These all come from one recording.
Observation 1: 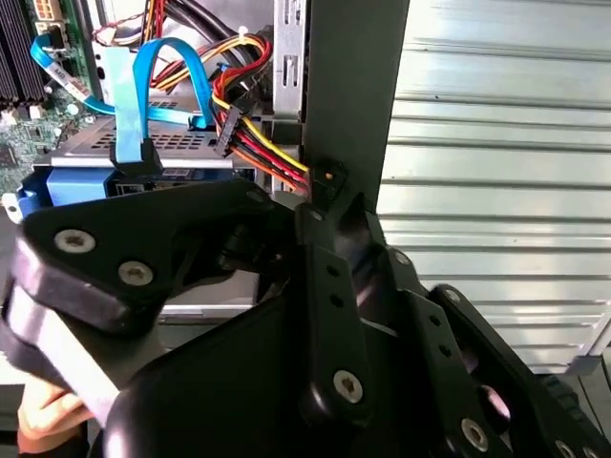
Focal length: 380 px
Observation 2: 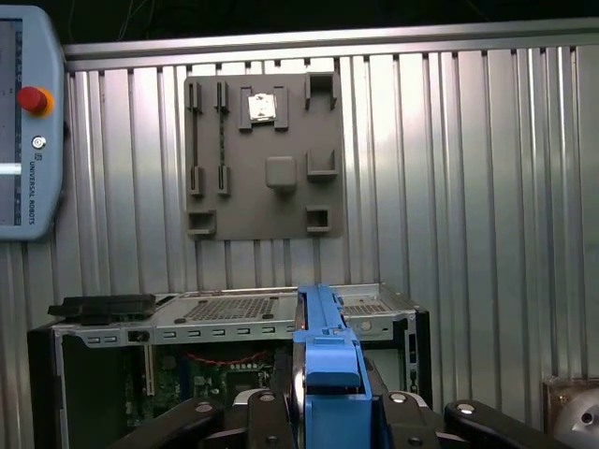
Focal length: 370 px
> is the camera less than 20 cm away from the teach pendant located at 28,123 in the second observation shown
no
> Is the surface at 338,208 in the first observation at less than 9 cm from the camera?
no
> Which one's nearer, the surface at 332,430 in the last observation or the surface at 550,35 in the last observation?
the surface at 332,430 in the last observation
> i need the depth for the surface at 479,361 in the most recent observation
50.2 cm
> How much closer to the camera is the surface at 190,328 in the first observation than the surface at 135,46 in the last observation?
28.6 cm
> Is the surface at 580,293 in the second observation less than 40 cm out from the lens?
no
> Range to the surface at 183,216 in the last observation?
50.1 cm
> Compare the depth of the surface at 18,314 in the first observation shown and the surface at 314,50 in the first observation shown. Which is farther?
the surface at 314,50 in the first observation shown
